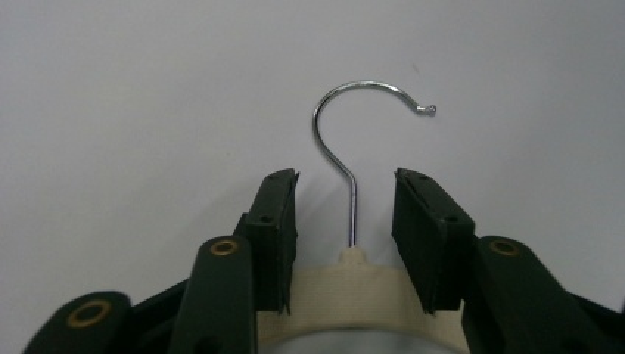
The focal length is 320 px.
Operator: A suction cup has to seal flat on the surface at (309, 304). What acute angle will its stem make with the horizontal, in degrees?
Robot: 90
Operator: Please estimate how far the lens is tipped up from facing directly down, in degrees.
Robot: 27
